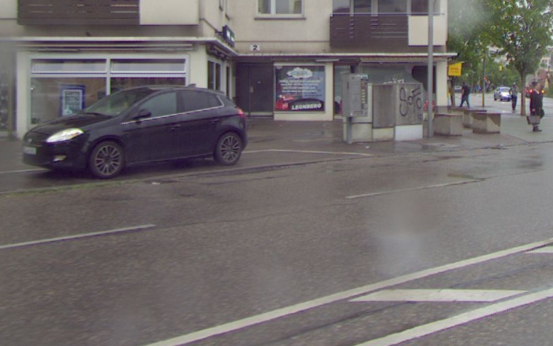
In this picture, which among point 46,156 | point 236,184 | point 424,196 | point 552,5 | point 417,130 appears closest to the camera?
point 424,196

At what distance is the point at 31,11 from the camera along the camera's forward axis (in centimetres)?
1823

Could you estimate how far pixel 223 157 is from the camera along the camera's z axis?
13573mm

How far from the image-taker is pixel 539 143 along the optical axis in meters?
17.6

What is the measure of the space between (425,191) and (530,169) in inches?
134

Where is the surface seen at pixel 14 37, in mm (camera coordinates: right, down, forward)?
(-6971, -3470, 18578)

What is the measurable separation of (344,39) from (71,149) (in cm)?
1870

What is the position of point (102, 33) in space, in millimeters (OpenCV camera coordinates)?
(-4554, -3491, 18210)

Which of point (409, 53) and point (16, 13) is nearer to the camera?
point (16, 13)

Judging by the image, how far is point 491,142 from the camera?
1771 centimetres

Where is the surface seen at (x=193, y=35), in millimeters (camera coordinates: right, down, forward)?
(-2202, -3507, 18500)

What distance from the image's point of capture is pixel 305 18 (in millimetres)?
28312

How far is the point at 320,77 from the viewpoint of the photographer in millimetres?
28560

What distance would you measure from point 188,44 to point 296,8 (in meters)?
10.8

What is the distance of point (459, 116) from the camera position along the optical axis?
24174 mm

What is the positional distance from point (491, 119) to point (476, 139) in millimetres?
3724

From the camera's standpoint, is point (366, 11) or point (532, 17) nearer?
point (366, 11)

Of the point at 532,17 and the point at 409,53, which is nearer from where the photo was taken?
the point at 409,53

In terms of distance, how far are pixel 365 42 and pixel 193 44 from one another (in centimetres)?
1168

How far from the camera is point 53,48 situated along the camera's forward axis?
732 inches

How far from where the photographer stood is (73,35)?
18.2m

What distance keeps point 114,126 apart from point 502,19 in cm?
2906

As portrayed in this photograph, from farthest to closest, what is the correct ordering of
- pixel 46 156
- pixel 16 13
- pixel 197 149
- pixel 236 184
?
1. pixel 16 13
2. pixel 197 149
3. pixel 46 156
4. pixel 236 184
